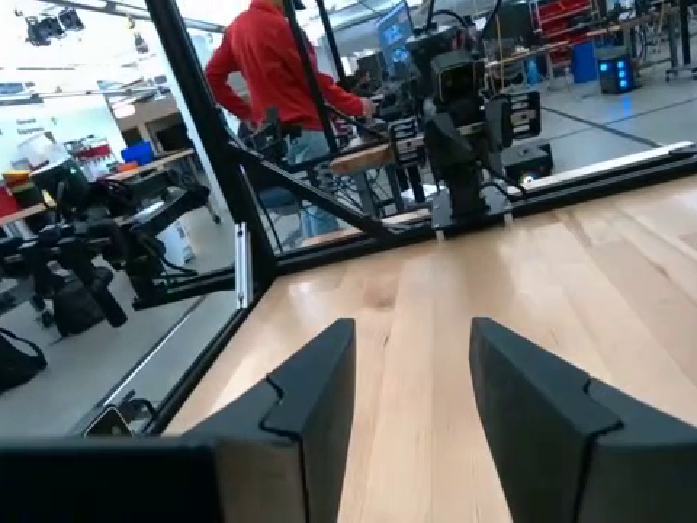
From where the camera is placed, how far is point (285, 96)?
2208 mm

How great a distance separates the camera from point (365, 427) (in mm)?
391

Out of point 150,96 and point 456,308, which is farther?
point 150,96

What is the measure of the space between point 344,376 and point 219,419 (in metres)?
0.03

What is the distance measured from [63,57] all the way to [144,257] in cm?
528.6

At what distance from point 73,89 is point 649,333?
593.4 centimetres

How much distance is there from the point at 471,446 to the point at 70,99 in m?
5.88

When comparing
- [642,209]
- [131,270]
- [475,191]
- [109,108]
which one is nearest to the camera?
[642,209]

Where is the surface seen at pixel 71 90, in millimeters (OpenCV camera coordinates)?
(-2888, -1788, 5052)

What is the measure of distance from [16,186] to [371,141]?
2.67 metres

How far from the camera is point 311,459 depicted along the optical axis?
0.06m

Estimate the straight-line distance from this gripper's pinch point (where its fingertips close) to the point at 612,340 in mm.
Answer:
351

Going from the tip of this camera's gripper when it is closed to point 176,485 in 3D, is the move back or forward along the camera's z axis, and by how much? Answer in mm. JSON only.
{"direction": "back", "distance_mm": 73}

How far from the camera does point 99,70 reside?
17.013 ft

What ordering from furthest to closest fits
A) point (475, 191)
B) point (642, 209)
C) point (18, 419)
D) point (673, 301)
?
1. point (18, 419)
2. point (475, 191)
3. point (642, 209)
4. point (673, 301)

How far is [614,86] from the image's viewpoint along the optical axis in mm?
5504

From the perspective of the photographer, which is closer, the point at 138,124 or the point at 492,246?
the point at 492,246

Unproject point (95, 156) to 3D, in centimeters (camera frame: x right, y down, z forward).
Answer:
(-257.7, -107.6, 492.4)

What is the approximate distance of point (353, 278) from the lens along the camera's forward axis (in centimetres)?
71.8

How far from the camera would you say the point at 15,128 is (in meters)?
4.75

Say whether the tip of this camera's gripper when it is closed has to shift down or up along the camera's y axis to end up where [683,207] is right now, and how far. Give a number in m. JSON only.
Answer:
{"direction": "up", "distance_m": 0.087}

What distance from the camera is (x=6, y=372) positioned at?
10.481 feet

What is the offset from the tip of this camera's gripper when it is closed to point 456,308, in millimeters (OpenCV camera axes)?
(106, 35, 419)

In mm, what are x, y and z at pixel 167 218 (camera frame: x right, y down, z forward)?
(-356, -85, 951)

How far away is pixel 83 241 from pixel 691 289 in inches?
33.44

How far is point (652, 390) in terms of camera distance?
0.32m

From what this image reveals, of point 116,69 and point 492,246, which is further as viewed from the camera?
point 116,69
